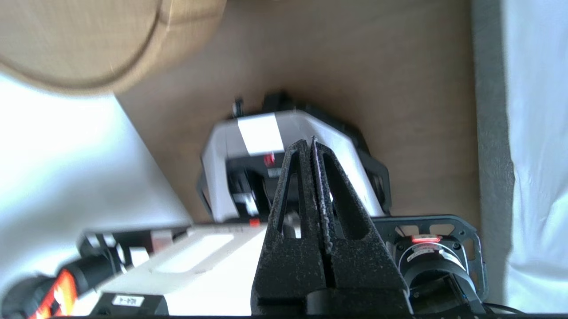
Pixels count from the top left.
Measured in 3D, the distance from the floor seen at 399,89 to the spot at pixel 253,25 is 48.7 cm.
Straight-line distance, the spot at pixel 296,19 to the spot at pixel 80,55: 60.6 cm.
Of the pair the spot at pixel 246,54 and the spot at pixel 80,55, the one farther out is the spot at pixel 246,54.
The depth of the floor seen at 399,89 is 86.2 cm.
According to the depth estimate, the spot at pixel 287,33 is 85.7 cm from the camera.
